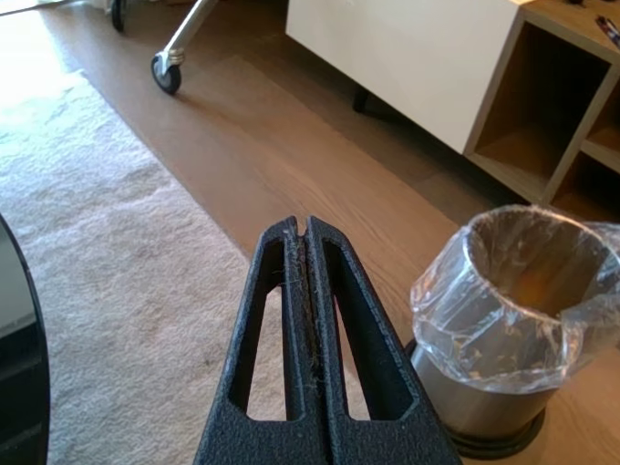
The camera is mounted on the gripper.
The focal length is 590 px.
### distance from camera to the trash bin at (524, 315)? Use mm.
Somewhere near 675 millimeters.

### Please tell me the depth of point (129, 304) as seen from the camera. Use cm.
Depth: 99.7 centimeters.

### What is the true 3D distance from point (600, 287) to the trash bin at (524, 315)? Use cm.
roughly 16.5 centimeters

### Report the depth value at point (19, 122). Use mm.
Somewhere near 1334 millimeters.

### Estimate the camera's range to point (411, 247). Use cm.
Close to 120.2 centimeters.

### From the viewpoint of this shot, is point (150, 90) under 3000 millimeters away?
yes

